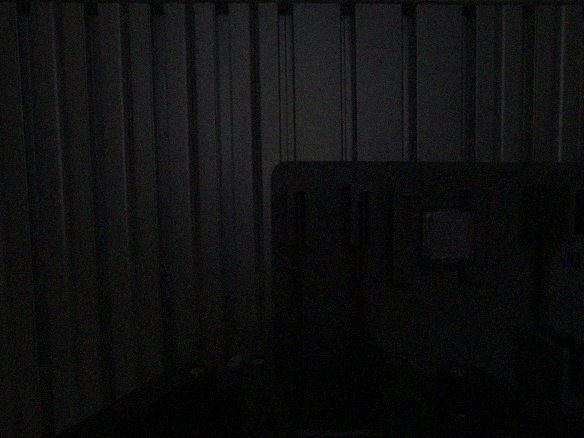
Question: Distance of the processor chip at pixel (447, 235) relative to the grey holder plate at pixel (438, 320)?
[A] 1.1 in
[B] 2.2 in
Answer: B

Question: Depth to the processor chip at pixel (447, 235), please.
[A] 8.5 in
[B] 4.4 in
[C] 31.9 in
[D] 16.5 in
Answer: A

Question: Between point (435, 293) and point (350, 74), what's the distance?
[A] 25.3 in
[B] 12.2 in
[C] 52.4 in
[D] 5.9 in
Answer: D

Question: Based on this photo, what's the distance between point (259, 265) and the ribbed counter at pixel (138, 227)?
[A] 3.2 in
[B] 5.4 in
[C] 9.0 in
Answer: A

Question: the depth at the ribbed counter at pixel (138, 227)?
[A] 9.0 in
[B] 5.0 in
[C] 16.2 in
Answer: A

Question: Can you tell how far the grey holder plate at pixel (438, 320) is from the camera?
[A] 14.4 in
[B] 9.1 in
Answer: B

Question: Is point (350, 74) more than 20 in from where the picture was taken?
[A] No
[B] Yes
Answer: A

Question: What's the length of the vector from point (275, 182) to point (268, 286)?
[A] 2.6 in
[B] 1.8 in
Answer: A

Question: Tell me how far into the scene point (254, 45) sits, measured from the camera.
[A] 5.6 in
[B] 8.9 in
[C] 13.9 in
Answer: B

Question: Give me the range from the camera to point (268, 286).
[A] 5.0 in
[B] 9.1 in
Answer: B

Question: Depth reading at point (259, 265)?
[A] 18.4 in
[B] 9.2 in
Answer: B

